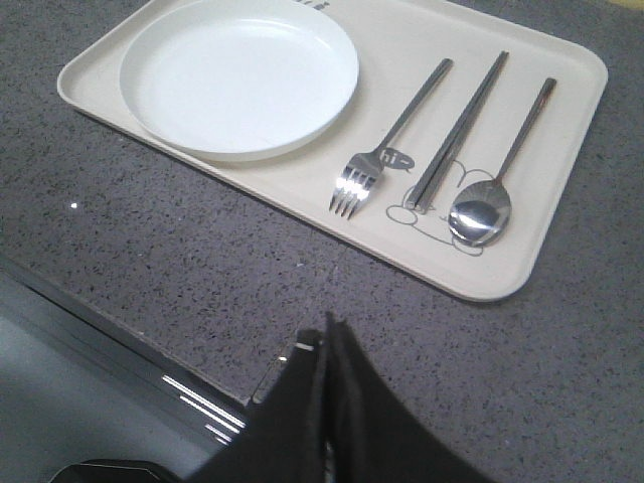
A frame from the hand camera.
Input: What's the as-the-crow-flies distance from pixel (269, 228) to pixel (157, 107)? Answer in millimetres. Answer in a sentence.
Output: Between pixel (269, 228) and pixel (157, 107), the distance is 142 mm.
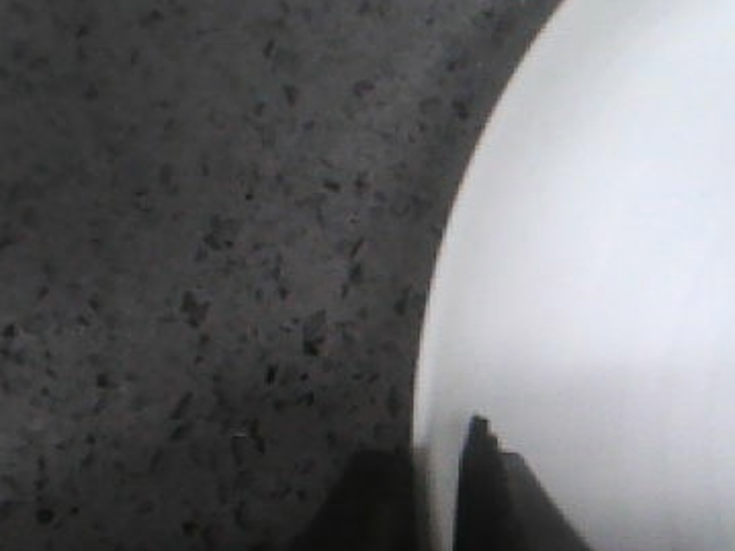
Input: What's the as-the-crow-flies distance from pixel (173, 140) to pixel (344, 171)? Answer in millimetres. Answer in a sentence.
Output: Between pixel (173, 140) and pixel (344, 171), the distance is 24 mm.
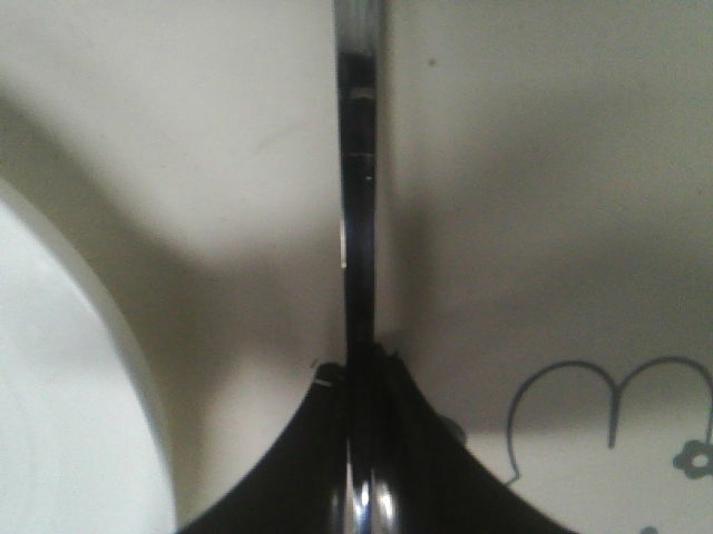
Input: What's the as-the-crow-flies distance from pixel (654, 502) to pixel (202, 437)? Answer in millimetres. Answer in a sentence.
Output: Between pixel (654, 502) and pixel (202, 437), the distance is 112 mm.
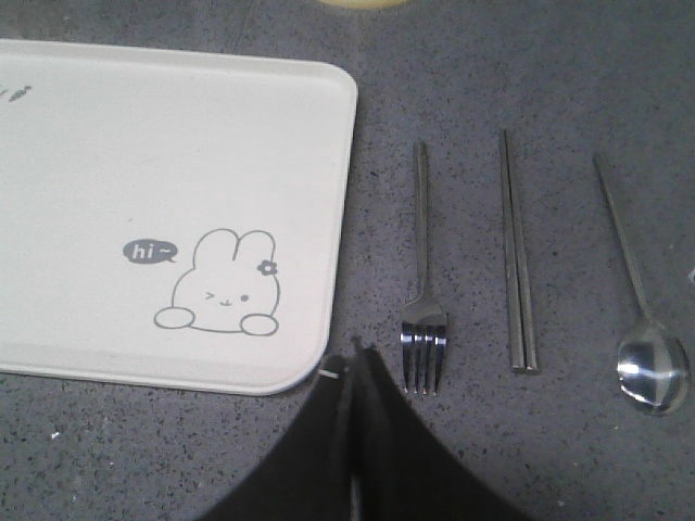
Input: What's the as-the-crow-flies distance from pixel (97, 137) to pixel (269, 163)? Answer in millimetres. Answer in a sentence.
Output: Between pixel (97, 137) and pixel (269, 163), the distance is 123 mm.
